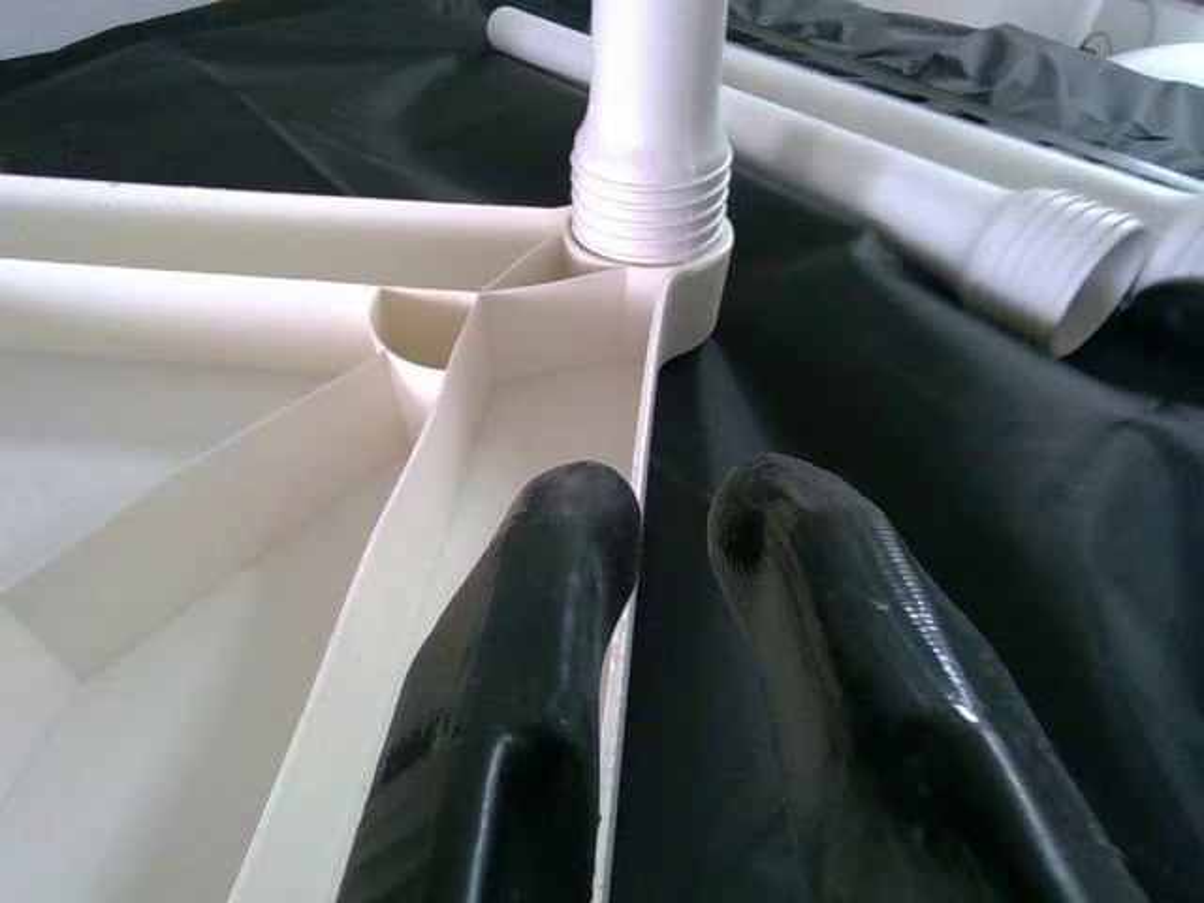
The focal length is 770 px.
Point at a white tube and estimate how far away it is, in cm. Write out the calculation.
Location: (649, 155)
Opposite edges: (578, 132), (723, 132)
Size in pixels = 723 - 578 = 145 px
Actual size: about 4.2 cm
Depth = focal length * actual size / size in pixels = 770 * 4.2 / 145 = 22.3 cm
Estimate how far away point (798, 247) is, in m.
0.293
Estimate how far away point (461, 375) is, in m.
0.206
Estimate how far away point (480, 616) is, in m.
0.066
